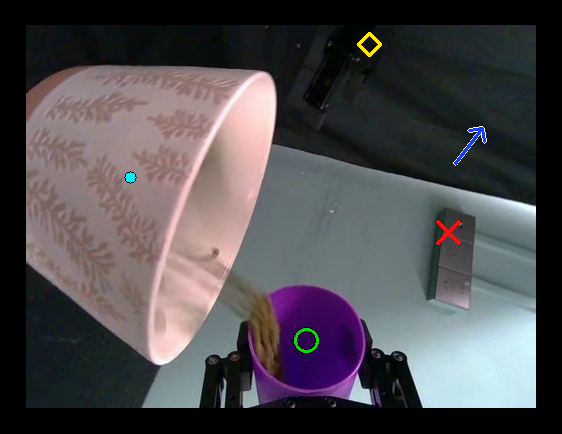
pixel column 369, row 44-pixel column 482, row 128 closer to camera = pixel column 369, row 44
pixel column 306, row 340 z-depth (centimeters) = 17
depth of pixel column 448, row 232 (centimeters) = 82
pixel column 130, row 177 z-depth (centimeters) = 9
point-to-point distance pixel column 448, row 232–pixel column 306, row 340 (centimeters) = 78
